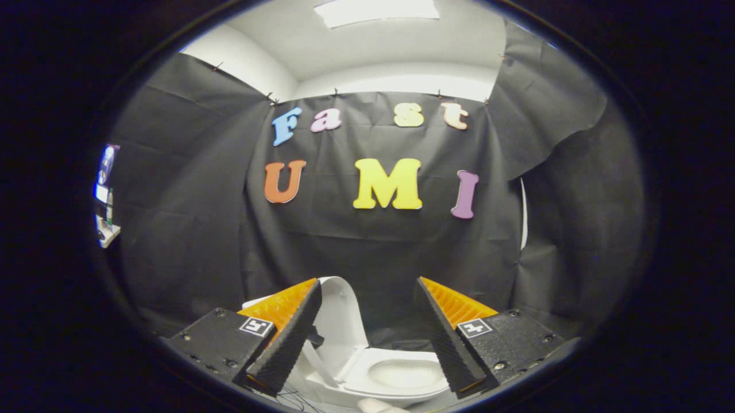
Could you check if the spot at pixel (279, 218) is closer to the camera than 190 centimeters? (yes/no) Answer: yes
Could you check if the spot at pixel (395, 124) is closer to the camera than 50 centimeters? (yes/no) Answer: no
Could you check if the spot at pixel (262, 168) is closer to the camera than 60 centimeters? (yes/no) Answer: no
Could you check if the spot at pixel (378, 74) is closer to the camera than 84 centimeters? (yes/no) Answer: no
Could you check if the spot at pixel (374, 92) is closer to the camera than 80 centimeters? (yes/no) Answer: no
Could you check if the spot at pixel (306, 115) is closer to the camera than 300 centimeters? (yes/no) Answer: yes
